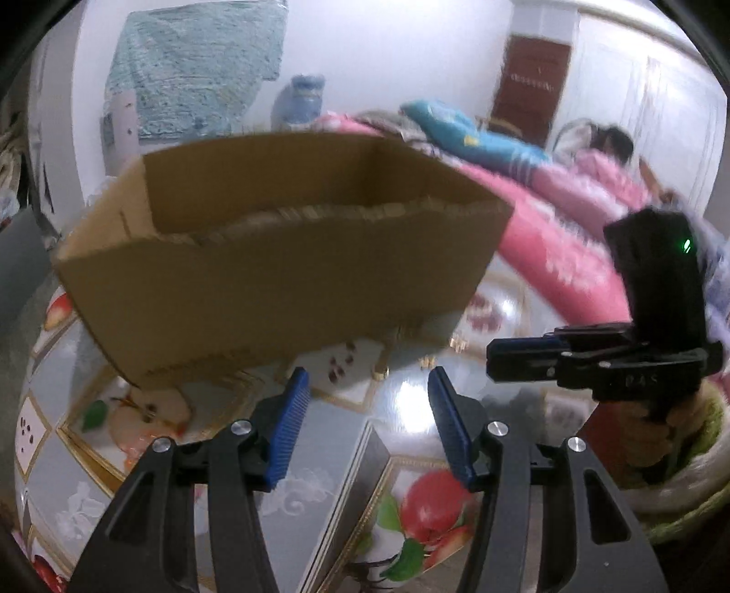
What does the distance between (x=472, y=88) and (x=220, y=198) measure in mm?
2973

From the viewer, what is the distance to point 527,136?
205.0cm

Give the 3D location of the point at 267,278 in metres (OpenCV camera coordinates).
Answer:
(-0.049, -0.015, 0.134)

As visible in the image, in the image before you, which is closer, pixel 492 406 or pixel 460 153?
pixel 492 406

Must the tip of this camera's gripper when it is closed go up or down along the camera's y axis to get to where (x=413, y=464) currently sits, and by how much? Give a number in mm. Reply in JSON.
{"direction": "down", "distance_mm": 60}

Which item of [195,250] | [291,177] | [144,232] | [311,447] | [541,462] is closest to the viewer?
[541,462]

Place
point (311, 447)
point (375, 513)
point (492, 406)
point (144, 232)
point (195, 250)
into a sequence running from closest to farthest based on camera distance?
point (195, 250) → point (375, 513) → point (311, 447) → point (492, 406) → point (144, 232)

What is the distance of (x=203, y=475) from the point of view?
6.0cm

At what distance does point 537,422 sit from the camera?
18.0 cm

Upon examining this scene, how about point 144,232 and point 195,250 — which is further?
point 144,232

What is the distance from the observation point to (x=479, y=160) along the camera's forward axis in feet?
2.16

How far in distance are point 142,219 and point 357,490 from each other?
29.5 centimetres

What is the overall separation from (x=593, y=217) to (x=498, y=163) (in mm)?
292

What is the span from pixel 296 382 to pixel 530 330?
244 mm

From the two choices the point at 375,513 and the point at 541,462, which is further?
the point at 375,513

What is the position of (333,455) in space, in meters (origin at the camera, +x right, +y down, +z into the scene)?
(-0.019, 0.087, 0.148)

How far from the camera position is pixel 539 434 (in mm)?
172

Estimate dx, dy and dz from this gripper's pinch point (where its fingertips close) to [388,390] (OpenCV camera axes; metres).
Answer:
(0.016, 0.022, 0.056)

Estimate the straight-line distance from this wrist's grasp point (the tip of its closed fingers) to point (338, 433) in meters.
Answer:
0.05

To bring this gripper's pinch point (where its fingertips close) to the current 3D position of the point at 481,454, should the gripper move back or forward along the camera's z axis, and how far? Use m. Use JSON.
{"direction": "back", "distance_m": 0.062}

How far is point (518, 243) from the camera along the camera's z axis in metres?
0.35

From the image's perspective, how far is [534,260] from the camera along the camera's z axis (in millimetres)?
329

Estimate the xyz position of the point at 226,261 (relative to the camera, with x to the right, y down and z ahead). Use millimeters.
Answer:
(-63, -21, 115)

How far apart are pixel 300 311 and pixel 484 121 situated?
2.42m

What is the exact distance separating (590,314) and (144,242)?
407 mm

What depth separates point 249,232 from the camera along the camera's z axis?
0.11 metres

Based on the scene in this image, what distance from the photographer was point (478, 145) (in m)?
0.65
